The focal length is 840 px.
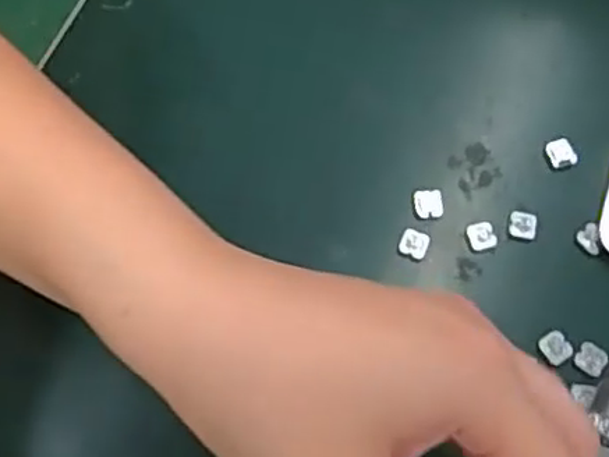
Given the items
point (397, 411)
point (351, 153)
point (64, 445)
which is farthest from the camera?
point (351, 153)

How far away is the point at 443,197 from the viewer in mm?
329

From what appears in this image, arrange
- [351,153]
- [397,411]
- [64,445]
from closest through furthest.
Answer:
[397,411] < [64,445] < [351,153]

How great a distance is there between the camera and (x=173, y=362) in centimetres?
20.4

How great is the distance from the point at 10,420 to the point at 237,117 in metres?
0.143

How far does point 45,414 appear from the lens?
0.303m

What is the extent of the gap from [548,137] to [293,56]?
110 mm

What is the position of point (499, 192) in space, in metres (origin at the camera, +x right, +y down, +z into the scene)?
(0.077, -0.014, 0.332)

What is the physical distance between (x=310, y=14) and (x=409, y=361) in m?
0.209

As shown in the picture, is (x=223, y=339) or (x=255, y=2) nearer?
(x=223, y=339)

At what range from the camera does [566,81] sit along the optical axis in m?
0.350

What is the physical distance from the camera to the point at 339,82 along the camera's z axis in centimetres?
35.0

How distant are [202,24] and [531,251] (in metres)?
0.165

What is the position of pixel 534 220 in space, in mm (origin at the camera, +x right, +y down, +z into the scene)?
(88, -3, 324)

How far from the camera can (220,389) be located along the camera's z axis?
200 mm

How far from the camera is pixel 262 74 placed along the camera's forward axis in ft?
1.148

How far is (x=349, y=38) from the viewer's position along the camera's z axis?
0.358 meters

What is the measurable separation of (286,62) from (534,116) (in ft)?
0.343

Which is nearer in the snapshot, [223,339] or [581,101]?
[223,339]

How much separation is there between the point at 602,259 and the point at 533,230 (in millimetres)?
28

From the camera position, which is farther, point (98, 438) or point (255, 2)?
point (255, 2)

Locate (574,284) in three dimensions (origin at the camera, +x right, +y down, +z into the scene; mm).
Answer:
(101, 21, 315)

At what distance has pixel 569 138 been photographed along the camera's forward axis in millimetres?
340
